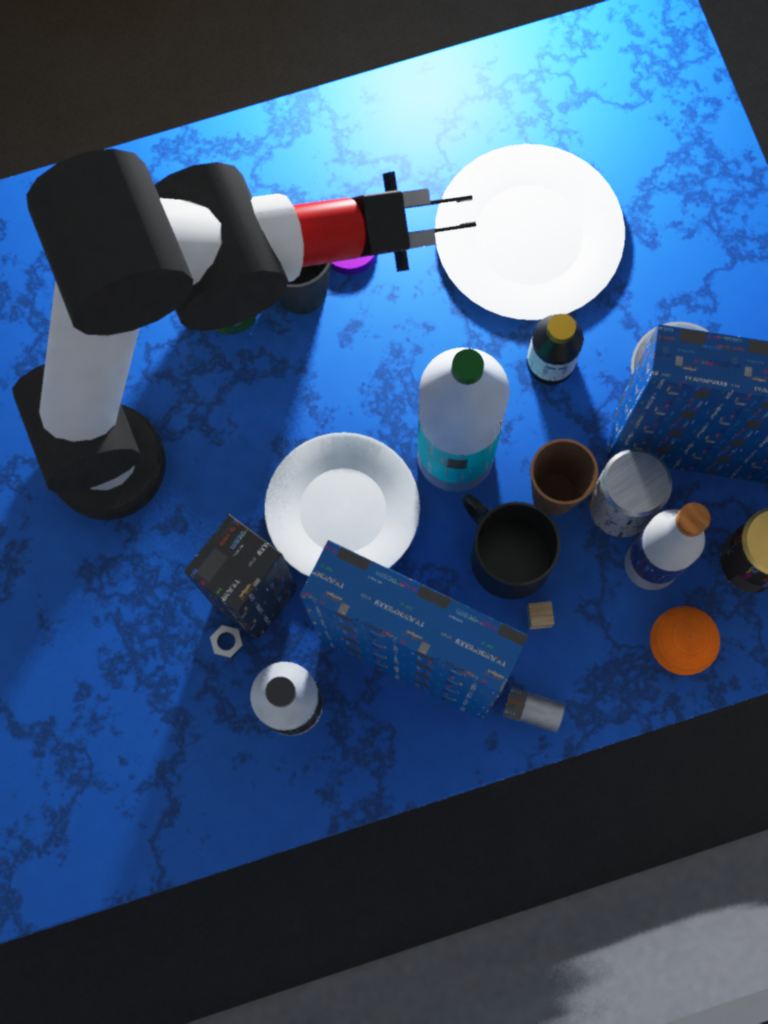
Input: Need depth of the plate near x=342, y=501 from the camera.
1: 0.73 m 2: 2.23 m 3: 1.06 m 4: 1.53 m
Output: 4
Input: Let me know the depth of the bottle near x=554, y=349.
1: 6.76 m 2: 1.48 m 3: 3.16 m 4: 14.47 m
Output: 2
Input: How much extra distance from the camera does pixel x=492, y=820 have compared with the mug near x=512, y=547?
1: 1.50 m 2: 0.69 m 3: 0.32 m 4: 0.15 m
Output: 2
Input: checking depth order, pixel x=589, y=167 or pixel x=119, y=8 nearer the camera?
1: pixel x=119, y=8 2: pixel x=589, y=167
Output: 2
